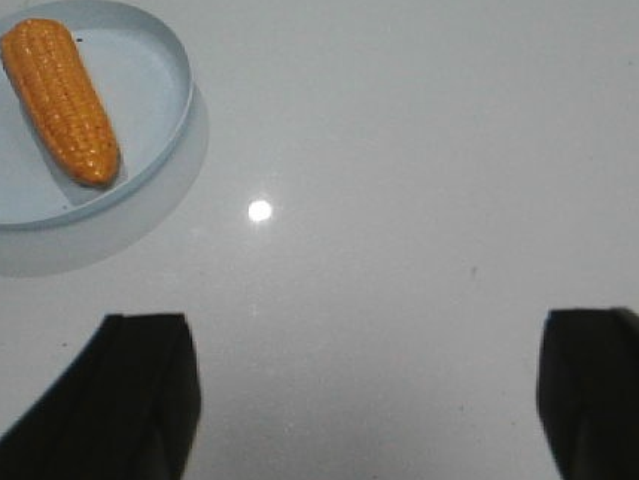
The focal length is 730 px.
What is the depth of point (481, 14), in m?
0.512
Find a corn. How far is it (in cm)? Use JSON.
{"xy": [58, 97], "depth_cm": 43.9}
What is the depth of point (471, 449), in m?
0.349
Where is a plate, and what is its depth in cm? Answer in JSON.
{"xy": [154, 69], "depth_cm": 50.3}
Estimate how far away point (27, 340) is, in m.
0.395
